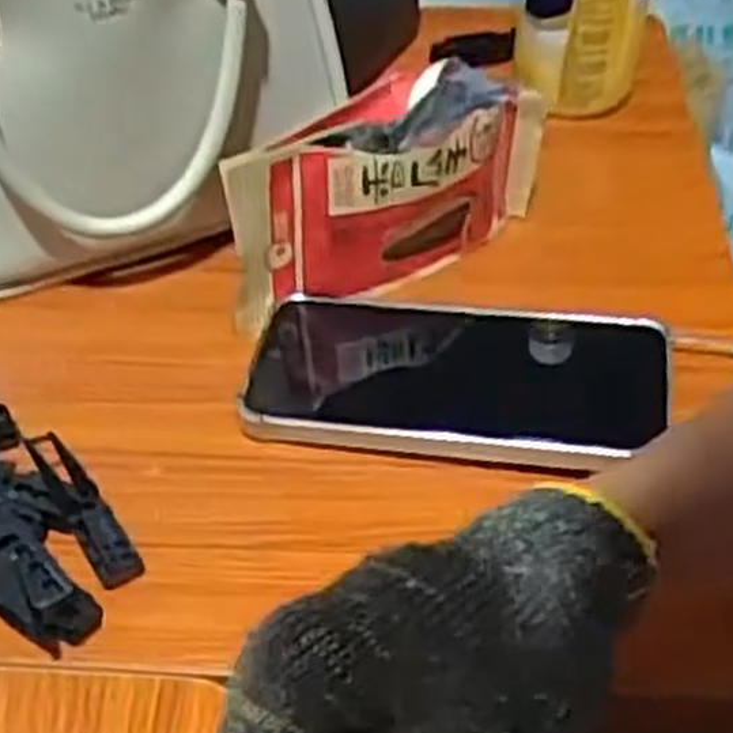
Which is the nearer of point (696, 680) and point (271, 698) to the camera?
point (271, 698)

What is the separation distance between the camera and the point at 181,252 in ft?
1.733

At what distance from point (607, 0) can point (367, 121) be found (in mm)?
183

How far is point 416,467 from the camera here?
433 mm

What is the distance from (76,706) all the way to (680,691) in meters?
0.202

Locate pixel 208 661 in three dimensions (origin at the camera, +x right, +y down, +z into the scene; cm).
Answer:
(-5.4, 10.1, 36.0)

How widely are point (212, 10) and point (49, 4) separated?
70 mm

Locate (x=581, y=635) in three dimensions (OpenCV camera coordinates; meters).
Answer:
(0.050, 0.063, 0.252)

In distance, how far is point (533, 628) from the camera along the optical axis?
245mm

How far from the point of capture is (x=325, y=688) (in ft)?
0.768

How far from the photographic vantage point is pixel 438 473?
431mm

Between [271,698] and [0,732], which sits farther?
[0,732]

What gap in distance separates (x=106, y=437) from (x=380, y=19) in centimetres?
33.1

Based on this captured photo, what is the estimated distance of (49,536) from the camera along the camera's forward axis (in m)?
0.398

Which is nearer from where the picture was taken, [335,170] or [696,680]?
[696,680]

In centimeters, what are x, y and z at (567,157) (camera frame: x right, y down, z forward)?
(10.3, -10.4, 60.6)

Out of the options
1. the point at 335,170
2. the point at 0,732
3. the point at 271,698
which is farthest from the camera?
the point at 335,170

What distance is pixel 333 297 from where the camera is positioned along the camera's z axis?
1.654 ft

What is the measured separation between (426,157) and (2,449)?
209mm

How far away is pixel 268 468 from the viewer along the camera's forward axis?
43.1cm

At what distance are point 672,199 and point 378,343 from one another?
6.81 inches

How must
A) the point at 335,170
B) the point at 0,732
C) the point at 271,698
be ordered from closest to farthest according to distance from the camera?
1. the point at 271,698
2. the point at 0,732
3. the point at 335,170

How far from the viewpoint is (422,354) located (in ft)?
1.753
